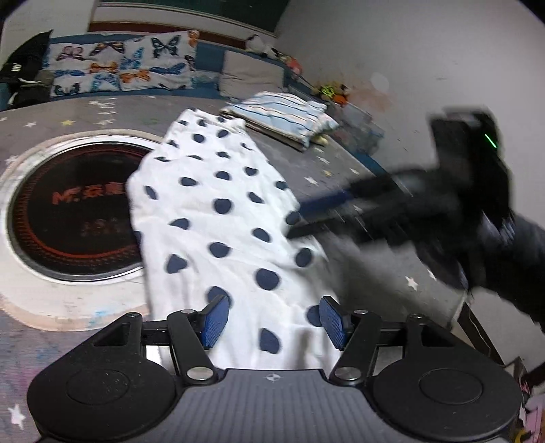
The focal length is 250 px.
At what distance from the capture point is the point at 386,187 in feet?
0.741

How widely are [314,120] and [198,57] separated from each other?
1.720 meters

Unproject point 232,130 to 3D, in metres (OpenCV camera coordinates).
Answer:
(-0.075, -0.193, 0.416)

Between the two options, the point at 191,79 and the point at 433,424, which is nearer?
the point at 433,424

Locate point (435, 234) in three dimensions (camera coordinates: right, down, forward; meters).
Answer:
(0.138, -0.004, 0.186)

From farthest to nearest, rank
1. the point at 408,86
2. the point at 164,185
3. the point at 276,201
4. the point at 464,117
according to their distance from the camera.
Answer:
the point at 408,86 > the point at 276,201 > the point at 164,185 > the point at 464,117

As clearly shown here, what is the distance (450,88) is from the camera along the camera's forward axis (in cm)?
124.3

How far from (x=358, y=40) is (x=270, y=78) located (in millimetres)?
918

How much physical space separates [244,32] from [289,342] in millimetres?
3071

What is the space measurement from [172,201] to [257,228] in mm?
98

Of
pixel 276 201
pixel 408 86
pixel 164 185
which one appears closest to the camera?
pixel 164 185

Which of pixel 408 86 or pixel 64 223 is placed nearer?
pixel 64 223

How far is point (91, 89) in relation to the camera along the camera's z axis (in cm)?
105.5

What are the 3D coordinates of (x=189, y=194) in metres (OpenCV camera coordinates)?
(-0.096, -0.050, 0.269)

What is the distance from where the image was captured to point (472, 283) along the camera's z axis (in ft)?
0.689

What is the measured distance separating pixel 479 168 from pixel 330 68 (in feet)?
8.057

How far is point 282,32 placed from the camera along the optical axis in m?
2.301

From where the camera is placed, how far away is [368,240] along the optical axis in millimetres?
179

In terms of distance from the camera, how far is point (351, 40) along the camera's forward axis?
1722 mm

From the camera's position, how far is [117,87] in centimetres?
119.6

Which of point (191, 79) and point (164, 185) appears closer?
point (164, 185)

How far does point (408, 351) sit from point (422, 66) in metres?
2.151

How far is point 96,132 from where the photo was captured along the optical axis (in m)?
0.301
